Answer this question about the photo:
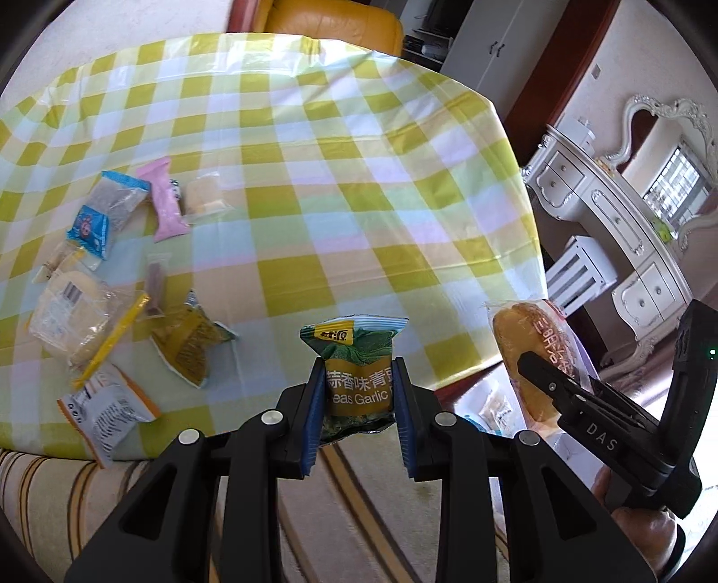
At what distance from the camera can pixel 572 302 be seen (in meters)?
0.965

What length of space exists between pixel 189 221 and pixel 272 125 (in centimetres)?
24.7

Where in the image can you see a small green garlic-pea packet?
(359, 380)

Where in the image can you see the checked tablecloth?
(359, 180)

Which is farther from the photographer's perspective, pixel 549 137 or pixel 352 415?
pixel 549 137

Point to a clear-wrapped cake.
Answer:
(71, 318)

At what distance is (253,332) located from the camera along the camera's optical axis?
19.2cm

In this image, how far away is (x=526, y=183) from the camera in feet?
3.953

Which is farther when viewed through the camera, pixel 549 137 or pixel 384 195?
pixel 549 137

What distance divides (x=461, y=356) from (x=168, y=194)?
30.9cm

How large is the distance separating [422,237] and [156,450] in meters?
0.325

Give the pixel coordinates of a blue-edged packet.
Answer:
(107,210)

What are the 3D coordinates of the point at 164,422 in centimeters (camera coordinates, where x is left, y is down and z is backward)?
(12.9, 8.2, -13.5)

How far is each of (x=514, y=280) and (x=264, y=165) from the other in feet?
1.160

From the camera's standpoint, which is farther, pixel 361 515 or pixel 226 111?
pixel 226 111

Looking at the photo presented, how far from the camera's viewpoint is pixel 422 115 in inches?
14.65

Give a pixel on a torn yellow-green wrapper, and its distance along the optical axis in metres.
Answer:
[188,344], 0.143 metres

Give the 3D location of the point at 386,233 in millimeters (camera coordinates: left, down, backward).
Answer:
(-28, -71, -294)

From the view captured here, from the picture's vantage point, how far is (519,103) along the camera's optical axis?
1097mm

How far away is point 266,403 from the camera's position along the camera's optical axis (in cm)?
16.7

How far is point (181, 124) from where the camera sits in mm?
309

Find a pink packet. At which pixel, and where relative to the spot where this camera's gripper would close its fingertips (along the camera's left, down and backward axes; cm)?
[165, 206], offset (18.0, -12.0, -6.9)

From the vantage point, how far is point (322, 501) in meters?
0.114
